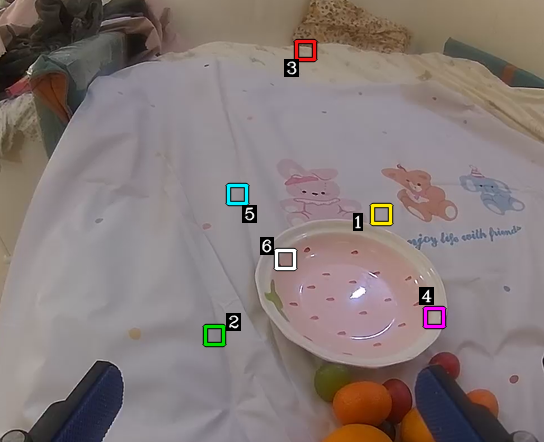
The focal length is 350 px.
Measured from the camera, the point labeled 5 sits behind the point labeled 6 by 0.09 m.
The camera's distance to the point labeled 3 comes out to 1.17 m.
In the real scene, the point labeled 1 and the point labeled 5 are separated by 0.20 m, point to point.
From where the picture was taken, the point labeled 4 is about 0.31 m away.
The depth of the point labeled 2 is 0.28 m.
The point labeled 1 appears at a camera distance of 0.46 m.
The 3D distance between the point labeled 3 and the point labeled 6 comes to 1.05 m.
